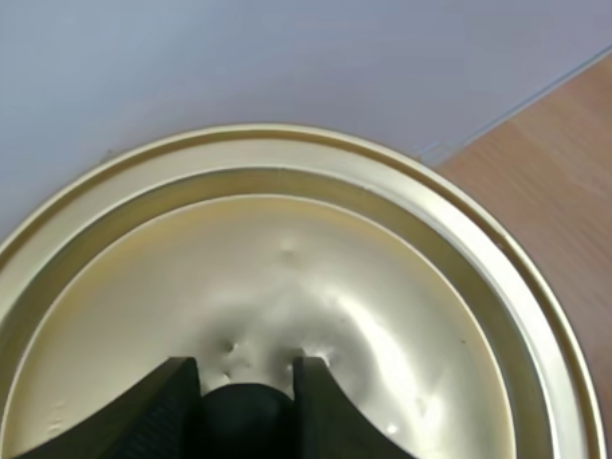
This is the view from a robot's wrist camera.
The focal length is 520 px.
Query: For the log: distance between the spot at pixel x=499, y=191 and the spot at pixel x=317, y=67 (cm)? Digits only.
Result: 15.1
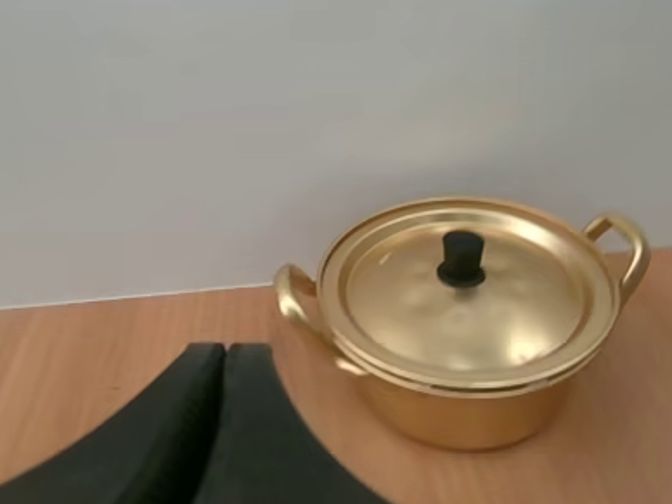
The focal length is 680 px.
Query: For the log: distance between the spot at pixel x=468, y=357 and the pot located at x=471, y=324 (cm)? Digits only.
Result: 2.2
